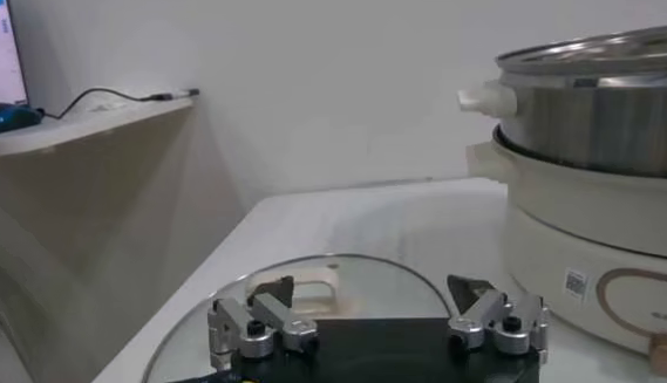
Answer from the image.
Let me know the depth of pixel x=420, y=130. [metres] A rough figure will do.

Its depth is about 0.68 metres.

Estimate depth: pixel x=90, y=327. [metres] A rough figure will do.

Roughly 0.98 metres.

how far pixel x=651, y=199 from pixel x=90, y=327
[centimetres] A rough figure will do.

Just about 115 centimetres.

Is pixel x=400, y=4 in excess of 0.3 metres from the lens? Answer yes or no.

Yes

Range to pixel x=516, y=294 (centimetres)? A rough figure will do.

It's roughly 37 centimetres from the lens.

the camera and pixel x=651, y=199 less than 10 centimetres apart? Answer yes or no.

No

